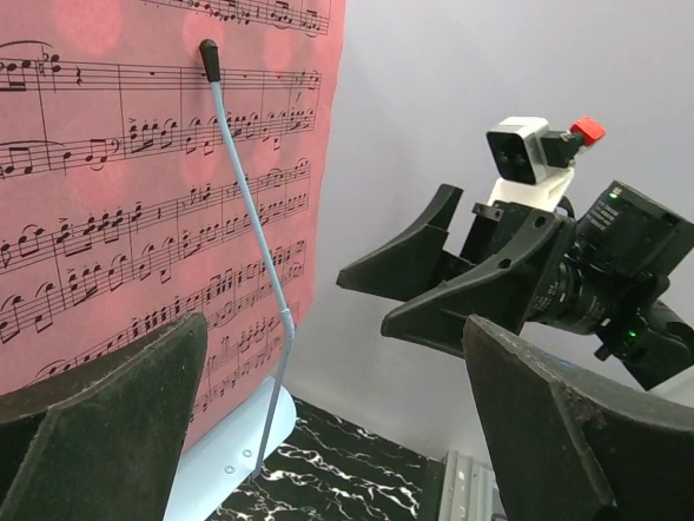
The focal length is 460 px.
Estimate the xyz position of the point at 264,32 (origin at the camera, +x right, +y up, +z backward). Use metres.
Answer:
(-0.032, 0.089, -0.180)

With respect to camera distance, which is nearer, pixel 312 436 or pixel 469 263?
pixel 469 263

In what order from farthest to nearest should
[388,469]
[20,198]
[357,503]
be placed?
[388,469]
[357,503]
[20,198]

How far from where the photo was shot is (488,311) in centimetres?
28.5

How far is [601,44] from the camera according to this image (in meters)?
0.560

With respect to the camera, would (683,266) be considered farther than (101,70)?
Yes

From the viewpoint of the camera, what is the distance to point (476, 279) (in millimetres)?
276

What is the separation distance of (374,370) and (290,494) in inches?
10.02

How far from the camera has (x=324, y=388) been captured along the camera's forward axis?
89.8 centimetres

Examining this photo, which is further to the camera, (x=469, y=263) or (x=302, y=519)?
(x=302, y=519)

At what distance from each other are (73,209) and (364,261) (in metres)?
0.239

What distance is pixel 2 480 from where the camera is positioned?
0.058 meters

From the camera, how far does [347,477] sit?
767mm

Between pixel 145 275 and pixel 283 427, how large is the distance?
0.437 feet

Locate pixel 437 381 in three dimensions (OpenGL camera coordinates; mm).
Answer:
(162, -216, -822)

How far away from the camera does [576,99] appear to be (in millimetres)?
589

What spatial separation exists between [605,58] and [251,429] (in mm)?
591

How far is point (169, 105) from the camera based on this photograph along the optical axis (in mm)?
149

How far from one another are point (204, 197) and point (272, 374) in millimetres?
137

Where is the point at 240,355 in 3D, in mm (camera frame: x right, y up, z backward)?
(-54, -49, -235)

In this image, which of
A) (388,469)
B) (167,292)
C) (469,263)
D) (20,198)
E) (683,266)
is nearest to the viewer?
(20,198)

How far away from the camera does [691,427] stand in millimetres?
61

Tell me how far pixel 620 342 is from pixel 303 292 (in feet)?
0.849
